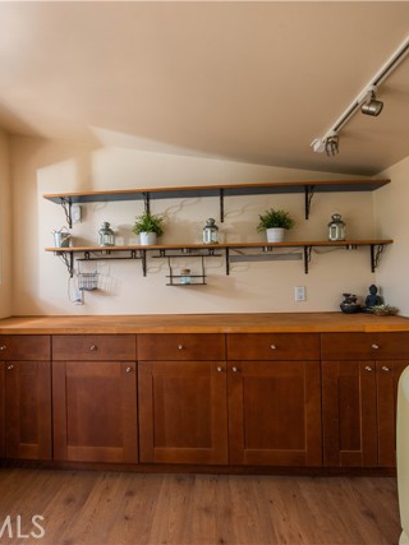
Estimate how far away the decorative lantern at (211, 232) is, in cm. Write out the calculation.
Endpoints: (210, 217), (210, 244)
Real span ≈ 19.6 cm
Apparent span = 244 - 217 = 27 px
Focal length ≈ 340 px
Distance from the camera = focal length · real span / apparent span = 340 · 19.6 / 27 = 246.8 cm
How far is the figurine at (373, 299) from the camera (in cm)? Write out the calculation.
Endpoints: (371, 284), (371, 310)
Real span ≈ 18.7 cm
Apparent span = 310 - 284 = 26 px
Distance from the camera = focal length · real span / apparent span = 340 · 18.7 / 26 = 244.5 cm
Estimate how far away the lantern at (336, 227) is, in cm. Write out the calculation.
Endpoints: (336, 213), (336, 241)
Real span ≈ 20.3 cm
Apparent span = 241 - 213 = 28 px
Distance from the camera = focal length · real span / apparent span = 340 · 20.3 / 28 = 246.5 cm
